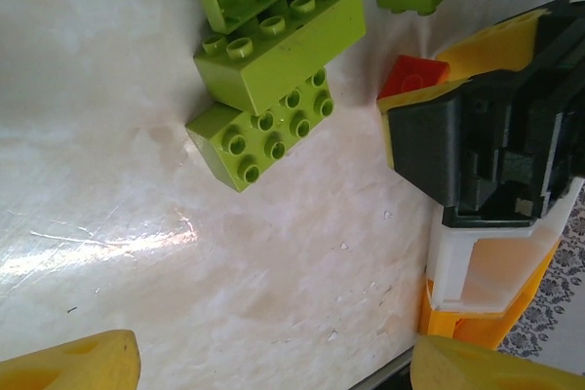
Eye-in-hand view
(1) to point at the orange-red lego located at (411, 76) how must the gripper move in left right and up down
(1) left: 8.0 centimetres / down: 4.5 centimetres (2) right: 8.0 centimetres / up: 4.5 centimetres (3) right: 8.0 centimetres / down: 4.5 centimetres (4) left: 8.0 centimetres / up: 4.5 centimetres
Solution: (2) right: 8.0 centimetres / up: 4.5 centimetres
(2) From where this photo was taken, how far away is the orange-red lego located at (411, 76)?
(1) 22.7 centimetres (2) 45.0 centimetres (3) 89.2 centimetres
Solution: (1) 22.7 centimetres
